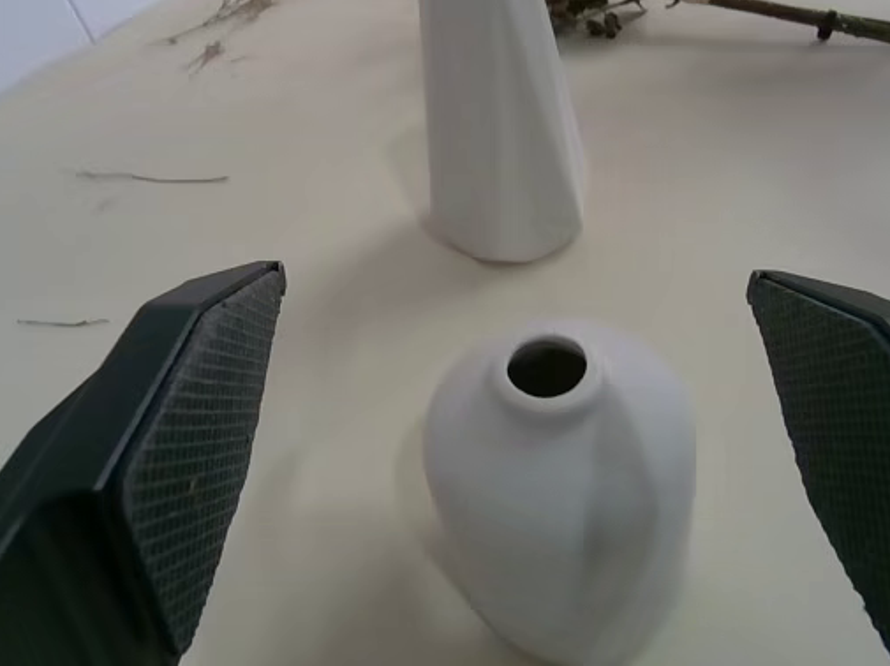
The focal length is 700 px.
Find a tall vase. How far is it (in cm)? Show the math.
Pixel: (503, 141)
Edge pixels: (426, 94), (565, 86)
Size in pixels = √((565 - 426)² + (94 - 86)²) = 139 px
True size ≈ 5.6 cm
Depth = focal length × true size / size in pixels = 700 × 5.6 / 139 = 28.2 cm
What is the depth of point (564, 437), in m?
0.14
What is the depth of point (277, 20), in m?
0.58
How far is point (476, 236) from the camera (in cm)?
30.4
